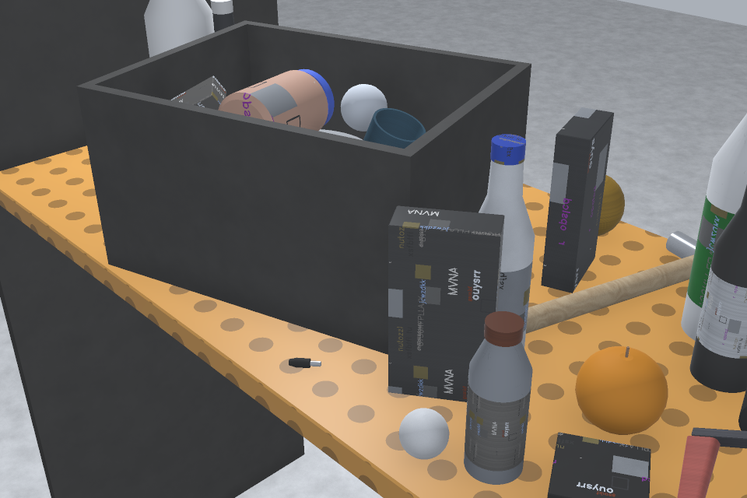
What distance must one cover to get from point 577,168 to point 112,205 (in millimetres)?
515

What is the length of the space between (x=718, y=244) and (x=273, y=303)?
445 millimetres

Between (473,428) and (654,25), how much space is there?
4962 millimetres

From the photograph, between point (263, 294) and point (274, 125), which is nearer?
point (274, 125)

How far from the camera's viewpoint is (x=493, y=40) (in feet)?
16.215

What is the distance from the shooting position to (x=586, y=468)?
2.301 feet

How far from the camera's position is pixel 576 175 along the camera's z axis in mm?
917

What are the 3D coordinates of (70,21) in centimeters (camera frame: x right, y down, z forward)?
(-44.0, -33.0, 127.9)

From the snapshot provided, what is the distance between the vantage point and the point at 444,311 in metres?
0.775

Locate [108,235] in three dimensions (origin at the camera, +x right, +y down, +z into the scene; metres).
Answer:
(-0.308, -0.016, 1.023)

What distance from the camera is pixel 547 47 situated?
15.761 ft

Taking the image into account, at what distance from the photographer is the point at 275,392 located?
0.835 metres

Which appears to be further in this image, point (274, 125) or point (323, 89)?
point (323, 89)

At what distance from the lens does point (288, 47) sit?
113.6cm

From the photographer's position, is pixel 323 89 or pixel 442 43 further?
pixel 442 43

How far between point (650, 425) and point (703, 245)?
0.206m

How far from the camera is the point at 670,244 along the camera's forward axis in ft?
3.438
